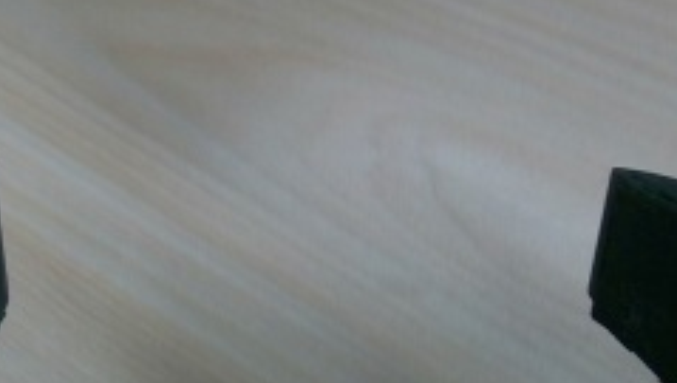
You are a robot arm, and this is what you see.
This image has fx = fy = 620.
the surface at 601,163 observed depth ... 16.3 cm
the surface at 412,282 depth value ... 14.5 cm
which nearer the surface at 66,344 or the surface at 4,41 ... the surface at 66,344
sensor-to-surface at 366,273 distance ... 14.5 cm
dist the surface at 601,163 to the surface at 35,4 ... 15.9 cm
